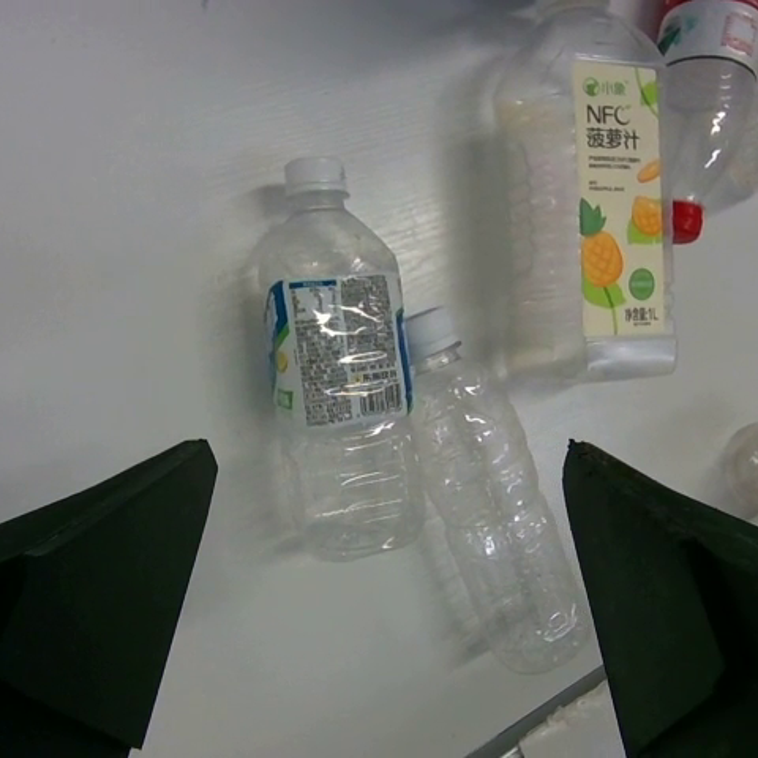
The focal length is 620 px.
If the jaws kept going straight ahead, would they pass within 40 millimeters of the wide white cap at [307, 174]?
no
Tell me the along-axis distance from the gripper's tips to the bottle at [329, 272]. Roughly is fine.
6 inches
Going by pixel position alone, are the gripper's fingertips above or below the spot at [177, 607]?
above
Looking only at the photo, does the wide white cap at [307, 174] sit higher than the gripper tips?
yes
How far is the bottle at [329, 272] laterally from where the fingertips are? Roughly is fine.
left 1 inch
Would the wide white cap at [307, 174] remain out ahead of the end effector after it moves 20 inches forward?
no
